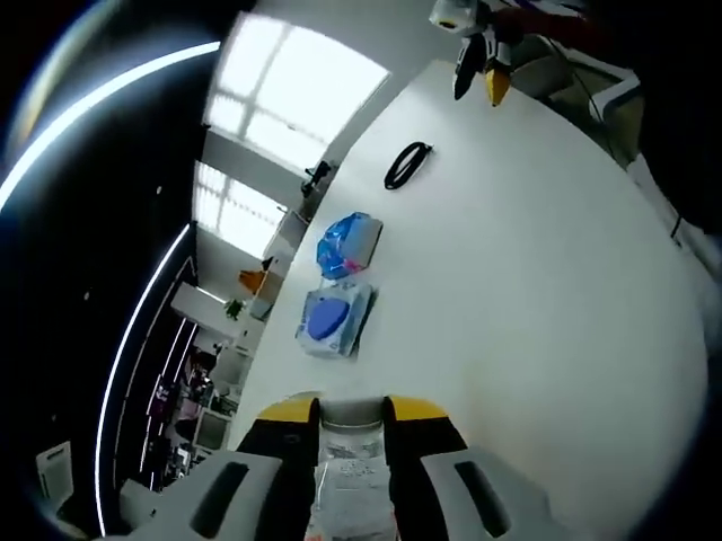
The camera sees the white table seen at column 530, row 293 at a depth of 0.5ft.
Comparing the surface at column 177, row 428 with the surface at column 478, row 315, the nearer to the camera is the surface at column 478, row 315.
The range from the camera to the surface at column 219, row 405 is 9.1ft.
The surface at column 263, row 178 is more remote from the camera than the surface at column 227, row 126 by 2.4ft.
